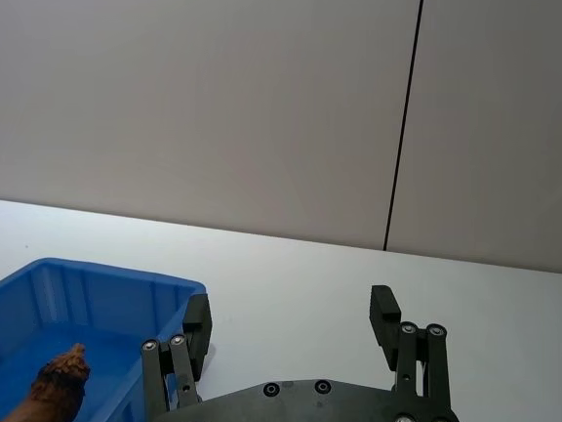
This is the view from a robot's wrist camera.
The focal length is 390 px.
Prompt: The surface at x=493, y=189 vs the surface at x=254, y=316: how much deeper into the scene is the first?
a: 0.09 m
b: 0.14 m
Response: a: 0.09 m

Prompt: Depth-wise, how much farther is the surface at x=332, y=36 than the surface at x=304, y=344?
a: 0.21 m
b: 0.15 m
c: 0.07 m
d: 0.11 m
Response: d: 0.11 m

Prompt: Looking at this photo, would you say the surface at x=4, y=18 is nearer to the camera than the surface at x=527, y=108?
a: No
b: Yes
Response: a: No

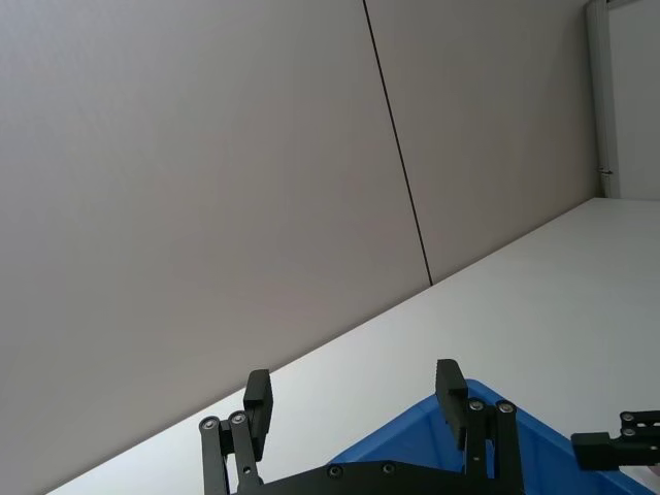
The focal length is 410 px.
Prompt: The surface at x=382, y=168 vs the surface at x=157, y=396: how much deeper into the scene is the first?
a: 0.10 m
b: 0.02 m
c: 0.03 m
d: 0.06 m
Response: a: 0.10 m

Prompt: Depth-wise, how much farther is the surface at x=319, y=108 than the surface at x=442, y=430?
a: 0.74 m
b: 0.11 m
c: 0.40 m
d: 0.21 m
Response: d: 0.21 m

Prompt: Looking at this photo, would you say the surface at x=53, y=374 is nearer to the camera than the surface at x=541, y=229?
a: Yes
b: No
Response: a: Yes

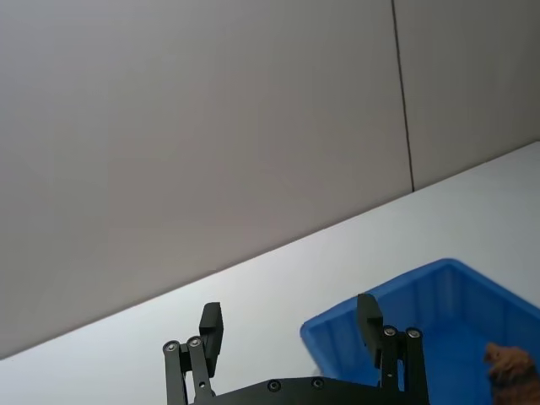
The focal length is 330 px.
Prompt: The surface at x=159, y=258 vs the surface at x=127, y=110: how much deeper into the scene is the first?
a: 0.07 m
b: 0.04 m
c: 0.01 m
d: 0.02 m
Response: a: 0.07 m

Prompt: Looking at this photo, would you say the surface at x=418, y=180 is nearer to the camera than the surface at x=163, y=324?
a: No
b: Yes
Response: a: No

